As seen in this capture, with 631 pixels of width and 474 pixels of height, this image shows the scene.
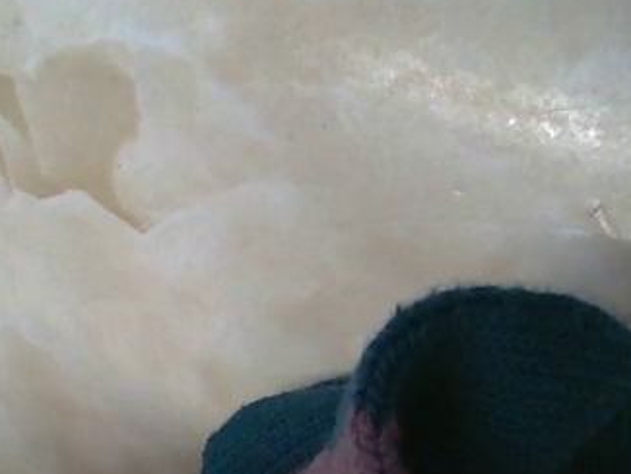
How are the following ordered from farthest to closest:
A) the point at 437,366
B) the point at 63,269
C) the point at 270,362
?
the point at 63,269
the point at 270,362
the point at 437,366

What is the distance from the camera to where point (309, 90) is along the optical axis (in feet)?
0.355

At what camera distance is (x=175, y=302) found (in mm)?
129

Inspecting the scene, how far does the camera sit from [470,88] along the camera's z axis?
94mm

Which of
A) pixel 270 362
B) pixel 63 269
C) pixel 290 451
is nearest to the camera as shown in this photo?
pixel 290 451

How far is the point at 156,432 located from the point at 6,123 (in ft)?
0.204

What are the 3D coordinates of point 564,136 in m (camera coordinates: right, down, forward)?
(0.029, -0.012, 0.088)

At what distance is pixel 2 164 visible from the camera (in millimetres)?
150

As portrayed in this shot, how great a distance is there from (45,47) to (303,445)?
0.084 metres

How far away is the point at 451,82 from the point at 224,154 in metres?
0.038

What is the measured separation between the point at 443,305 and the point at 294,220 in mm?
39

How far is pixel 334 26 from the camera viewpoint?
0.105 meters

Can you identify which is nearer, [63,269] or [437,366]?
[437,366]

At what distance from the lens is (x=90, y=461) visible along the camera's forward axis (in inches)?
5.84

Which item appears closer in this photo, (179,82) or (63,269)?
(179,82)

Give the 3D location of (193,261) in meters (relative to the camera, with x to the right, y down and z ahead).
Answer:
(-0.019, 0.004, 0.125)

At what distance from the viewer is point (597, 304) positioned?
88 millimetres

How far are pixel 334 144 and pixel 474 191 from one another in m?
0.022

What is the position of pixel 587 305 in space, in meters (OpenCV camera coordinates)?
(0.032, 0.008, 0.086)

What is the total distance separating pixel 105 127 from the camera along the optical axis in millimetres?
133

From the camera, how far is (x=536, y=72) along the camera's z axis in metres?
0.089

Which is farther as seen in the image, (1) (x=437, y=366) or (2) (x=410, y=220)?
(2) (x=410, y=220)
